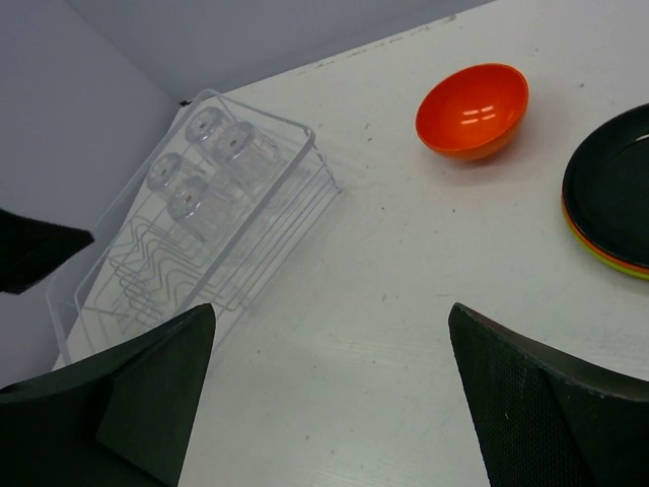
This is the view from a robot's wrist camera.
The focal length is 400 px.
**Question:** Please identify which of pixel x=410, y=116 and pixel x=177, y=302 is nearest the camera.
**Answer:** Pixel x=410, y=116

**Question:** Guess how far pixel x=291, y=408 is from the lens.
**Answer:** About 419 millimetres

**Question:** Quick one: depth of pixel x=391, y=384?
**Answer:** About 373 millimetres

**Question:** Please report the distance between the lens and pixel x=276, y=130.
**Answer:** About 672 millimetres

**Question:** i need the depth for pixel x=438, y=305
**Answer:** About 383 millimetres

